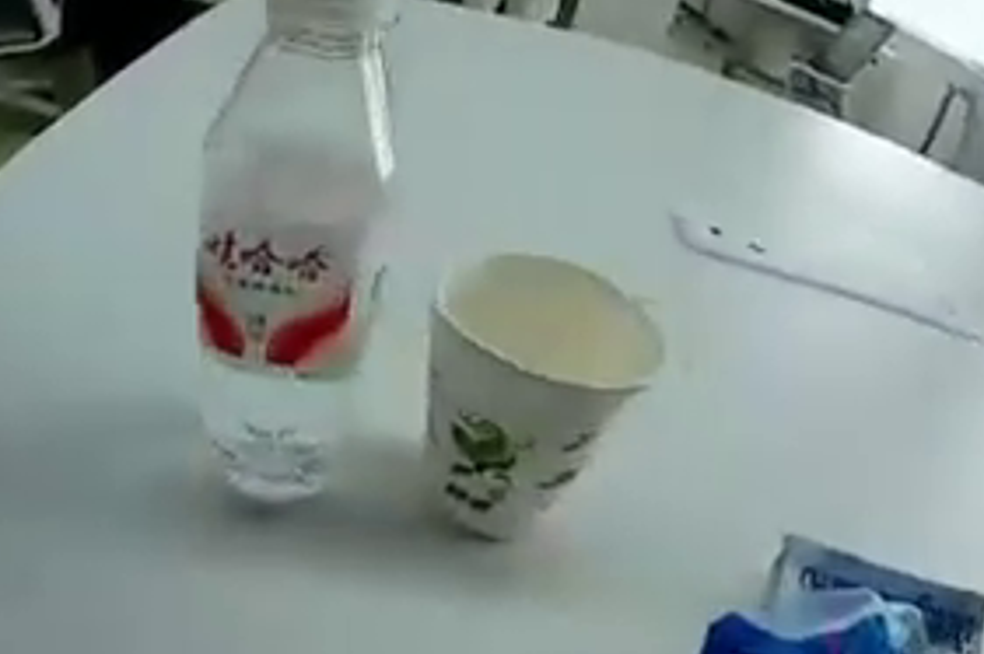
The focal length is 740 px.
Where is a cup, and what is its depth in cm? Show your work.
Pixel: (488, 459)
Endpoints: (430, 485), (591, 273)
Size in pixels = √((591 - 430)² + (485 - 273)²) = 266 px
Actual size ≈ 8.9 cm
Distance from the camera = focal length · actual size / size in pixels = 740 · 8.9 / 266 = 24.8 cm
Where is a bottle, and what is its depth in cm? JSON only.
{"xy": [295, 187], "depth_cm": 17.0}
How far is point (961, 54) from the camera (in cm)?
284.5
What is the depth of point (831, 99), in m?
2.688
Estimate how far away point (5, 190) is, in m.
0.349
